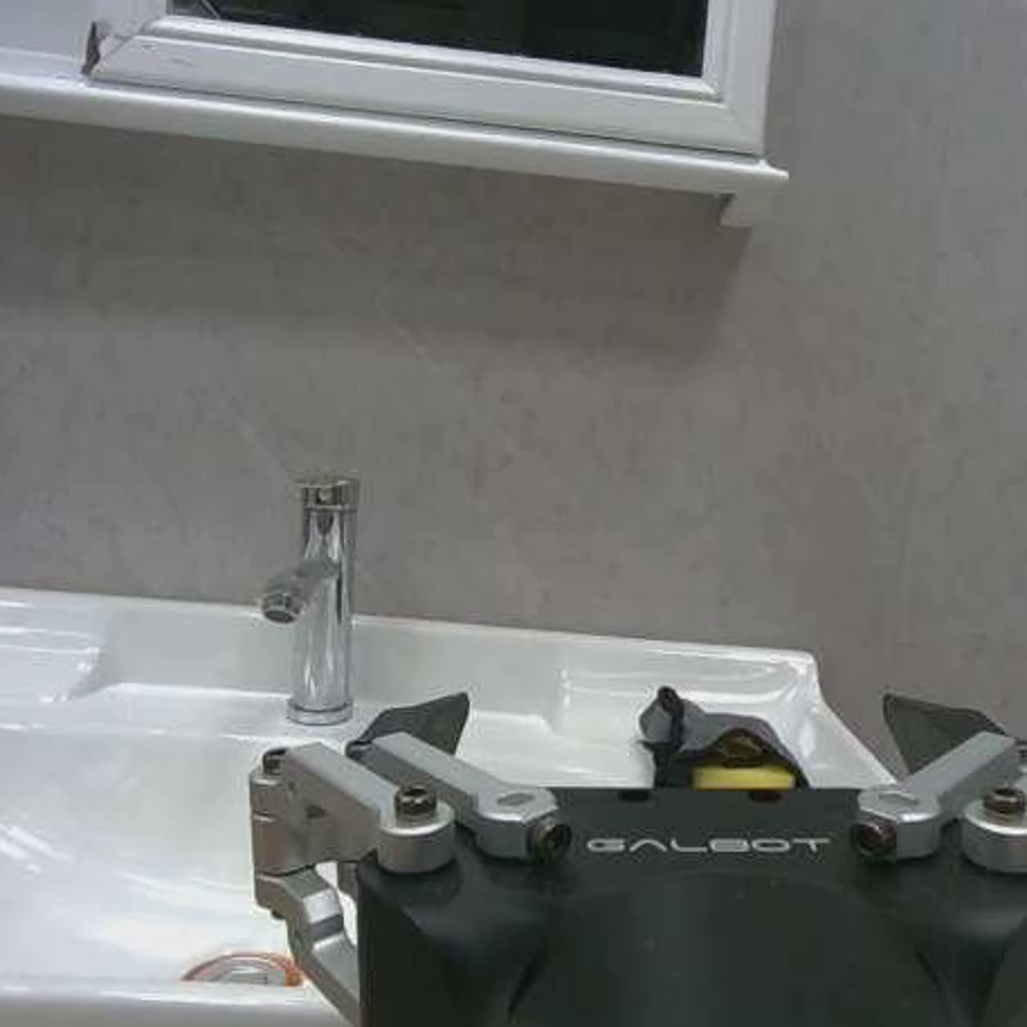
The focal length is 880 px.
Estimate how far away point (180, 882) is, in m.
0.608
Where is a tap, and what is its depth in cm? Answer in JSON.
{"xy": [313, 594], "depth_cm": 61.2}
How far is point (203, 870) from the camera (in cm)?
61.3
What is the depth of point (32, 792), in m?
0.610
